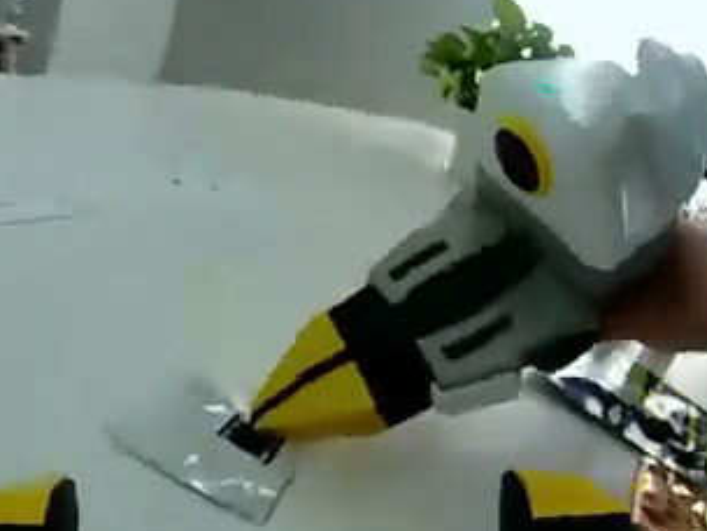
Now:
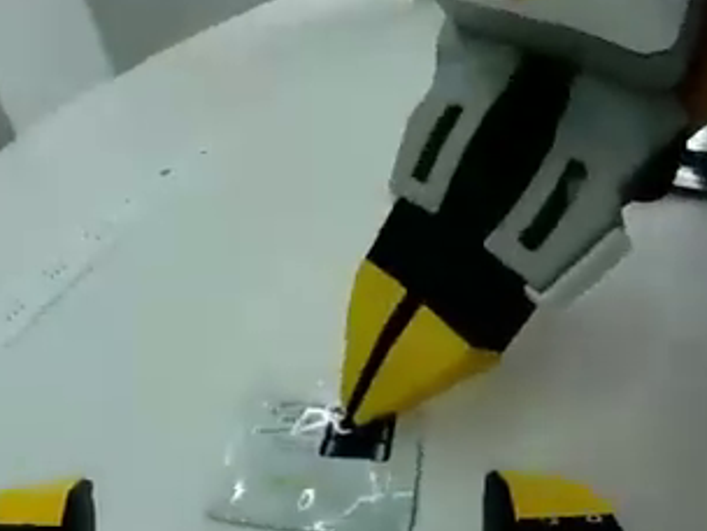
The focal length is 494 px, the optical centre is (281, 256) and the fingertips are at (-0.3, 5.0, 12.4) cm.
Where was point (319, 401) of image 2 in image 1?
[224, 402]
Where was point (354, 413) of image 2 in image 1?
[259, 417]
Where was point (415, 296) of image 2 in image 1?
[348, 353]
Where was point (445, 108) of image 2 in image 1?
[437, 240]
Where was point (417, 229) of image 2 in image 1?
[373, 309]
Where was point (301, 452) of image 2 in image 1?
[202, 424]
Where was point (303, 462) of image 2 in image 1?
[201, 432]
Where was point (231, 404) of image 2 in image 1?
[158, 374]
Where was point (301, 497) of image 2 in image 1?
[188, 457]
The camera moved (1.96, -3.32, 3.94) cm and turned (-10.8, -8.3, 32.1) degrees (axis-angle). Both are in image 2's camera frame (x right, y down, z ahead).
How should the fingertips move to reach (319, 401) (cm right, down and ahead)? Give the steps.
Same point in image 1: (224, 402)
Lens distortion: small
Corrected for the turn = (224, 402) rotated by (10.8, 8.3, -32.1) degrees = (351, 298)
Disparity in y = 298 - 401 = -103 px
Pixels from centre = 298 - 256 = 42 px
Depth = (focal length · move down - pixels from centre · move ahead) / disparity = (494 · (-3.32) - 42 · 3.94) / (-103) = (-1640.08 - 165.48) / (-103) = -1805.56 / (-103) = 17.5 cm
Right of the camera ≈ 1.4 cm
Down from the camera ≈ 5.3 cm
Offset = (right, down, depth) - fingertips = (1.4, 5.3, 17.5) - (-0.3, 5.0, 12.4) = (1.7, 0.3, 5.1) cm
Between the fingers? no
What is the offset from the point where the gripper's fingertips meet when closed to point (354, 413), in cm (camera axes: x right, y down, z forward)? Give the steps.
Same point in image 1: (259, 417)
Lens distortion: small
Corrected for the turn = (259, 417) rotated by (10.8, 8.3, -32.1) degrees = (389, 293)
Disparity in y = 293 - 413 = -120 px
Pixels from centre = 293 - 256 = 37 px
Depth = (focal length · move down - pixels from centre · move ahead) / disparity = (494 · (-3.32) - 37 · 3.94) / (-120) = (-1640.08 - 145.78) / (-120) = -1785.86 / (-120) = 14.9 cm
Right of the camera ≈ 2.3 cm
Down from the camera ≈ 4.9 cm
Offset = (right, down, depth) - fingertips = (2.3, 4.9, 14.9) - (-0.3, 5.0, 12.4) = (2.6, -0.1, 2.5) cm
Between the fingers? no
